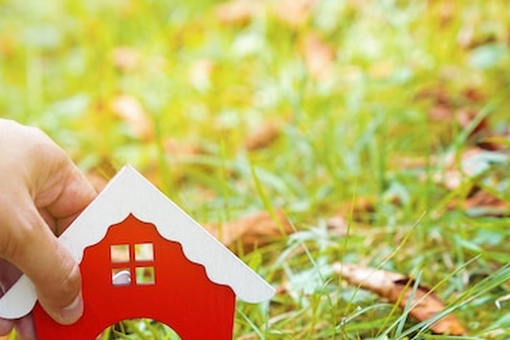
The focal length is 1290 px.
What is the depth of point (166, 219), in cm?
54.4
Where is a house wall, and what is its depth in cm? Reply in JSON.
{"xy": [127, 302], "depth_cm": 56.2}
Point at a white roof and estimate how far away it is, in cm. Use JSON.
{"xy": [165, 223], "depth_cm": 54.5}
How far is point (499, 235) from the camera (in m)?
0.708
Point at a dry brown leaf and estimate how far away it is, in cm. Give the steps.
Location: (402, 296)
Edges: (336, 263), (464, 328)
Apparent size = sqrt((464 - 336)^2 + (328 - 263)^2) = 144 px
Real size ≈ 7.3 cm
Distance = focal length * real size / apparent size = 1290 * 7.3 / 144 = 65.4 cm
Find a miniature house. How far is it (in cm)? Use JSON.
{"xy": [139, 286], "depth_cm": 56.0}
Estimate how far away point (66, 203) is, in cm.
58.8
